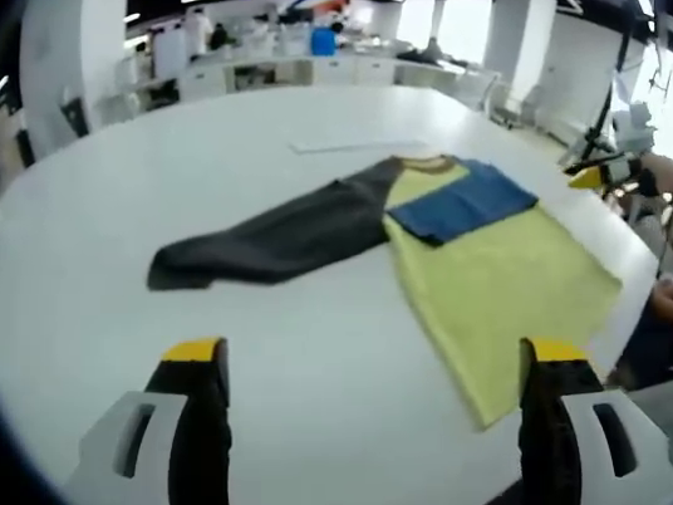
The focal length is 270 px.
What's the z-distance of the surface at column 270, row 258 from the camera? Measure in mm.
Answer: around 291 millimetres
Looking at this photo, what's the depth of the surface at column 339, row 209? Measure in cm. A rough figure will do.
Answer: around 36 centimetres
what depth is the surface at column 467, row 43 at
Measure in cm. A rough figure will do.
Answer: around 340 centimetres
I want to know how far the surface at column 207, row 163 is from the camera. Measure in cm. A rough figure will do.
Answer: around 45 centimetres
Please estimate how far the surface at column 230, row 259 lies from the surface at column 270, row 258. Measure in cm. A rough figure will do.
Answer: around 5 centimetres
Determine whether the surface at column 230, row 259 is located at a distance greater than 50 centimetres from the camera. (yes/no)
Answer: no
